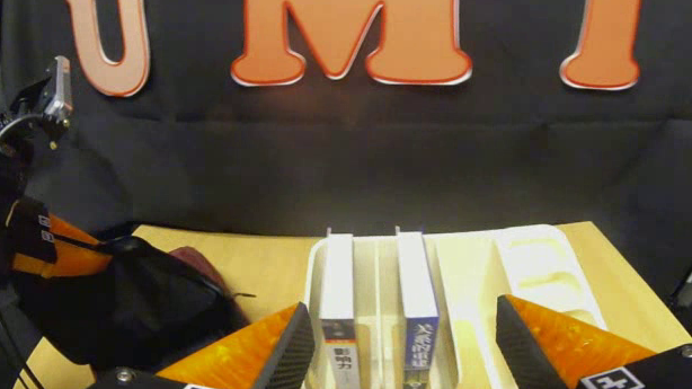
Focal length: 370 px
**Question:** Camera distance of the spot at pixel (562, 127)? Use centimetres.
**Answer:** 51.5 cm.

**Question:** Is the spot at pixel (644, 27) nearer the camera than the spot at pixel (531, 367), or is it the reverse?
**Answer:** The spot at pixel (531, 367).

**Question:** Tell me the distance between the camera and the spot at pixel (644, 16). Use centimetres.
**Answer:** 35.7 cm.

**Question:** Work out which of the spot at pixel (515, 179) and the spot at pixel (489, 345) is closer to the camera.
**Answer:** The spot at pixel (489, 345).

**Question:** From where this photo was taken, how far away is the spot at pixel (608, 381)? Use centimetres.
**Answer:** 6.4 cm.

